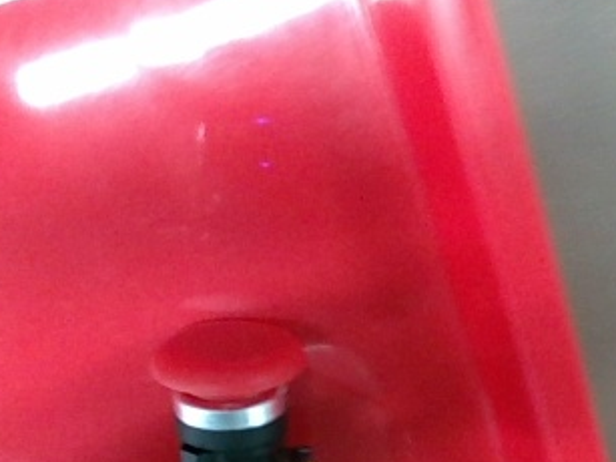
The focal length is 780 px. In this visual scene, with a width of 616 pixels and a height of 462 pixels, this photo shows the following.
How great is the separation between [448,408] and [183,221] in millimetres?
93

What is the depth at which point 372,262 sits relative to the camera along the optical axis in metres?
0.215

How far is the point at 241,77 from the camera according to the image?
8.11 inches

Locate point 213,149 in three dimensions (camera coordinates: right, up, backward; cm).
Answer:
(-2.4, 2.0, -20.9)

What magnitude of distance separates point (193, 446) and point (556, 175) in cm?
12.2

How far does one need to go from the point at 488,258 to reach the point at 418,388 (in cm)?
5.1

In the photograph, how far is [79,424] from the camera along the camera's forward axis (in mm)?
220

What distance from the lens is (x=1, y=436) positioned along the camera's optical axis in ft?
0.720

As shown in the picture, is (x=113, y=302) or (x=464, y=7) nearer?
(x=464, y=7)

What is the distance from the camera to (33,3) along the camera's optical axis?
20.2 centimetres

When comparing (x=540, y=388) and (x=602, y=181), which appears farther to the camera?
(x=602, y=181)

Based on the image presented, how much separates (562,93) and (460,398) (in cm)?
9.0

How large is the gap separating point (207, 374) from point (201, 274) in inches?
1.19

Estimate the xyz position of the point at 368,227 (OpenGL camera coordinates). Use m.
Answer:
(0.017, 0.000, -0.214)

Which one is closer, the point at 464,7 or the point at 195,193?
the point at 464,7

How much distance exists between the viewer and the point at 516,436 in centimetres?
21.5

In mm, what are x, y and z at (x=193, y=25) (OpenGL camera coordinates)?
(-28, 50, -204)

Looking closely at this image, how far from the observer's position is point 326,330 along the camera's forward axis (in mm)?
218

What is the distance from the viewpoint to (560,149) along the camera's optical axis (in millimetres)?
213

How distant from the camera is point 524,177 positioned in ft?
0.606

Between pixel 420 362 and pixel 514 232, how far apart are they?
0.175 ft
